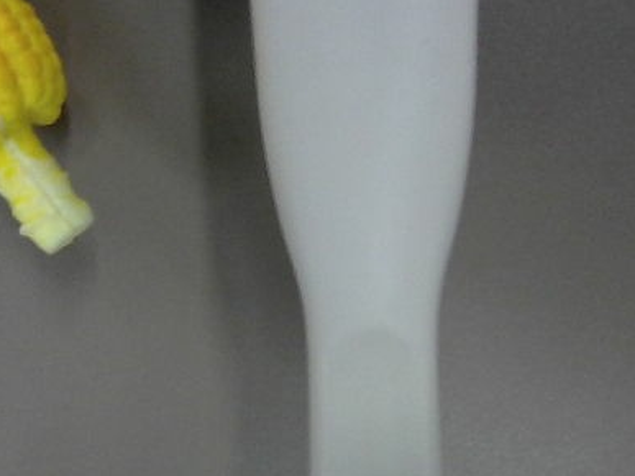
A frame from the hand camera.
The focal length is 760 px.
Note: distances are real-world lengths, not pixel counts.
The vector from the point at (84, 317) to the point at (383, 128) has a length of 14.3 centimetres.
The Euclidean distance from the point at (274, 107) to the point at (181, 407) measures 13.4 centimetres.
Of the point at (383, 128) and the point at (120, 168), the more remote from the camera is the point at (120, 168).
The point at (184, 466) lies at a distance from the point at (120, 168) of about 9.7 centimetres.
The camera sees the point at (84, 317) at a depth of 23.2 centimetres.
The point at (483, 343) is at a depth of 22.3 centimetres.
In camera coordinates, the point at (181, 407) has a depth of 23.6 centimetres.
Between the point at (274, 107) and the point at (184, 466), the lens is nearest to the point at (274, 107).
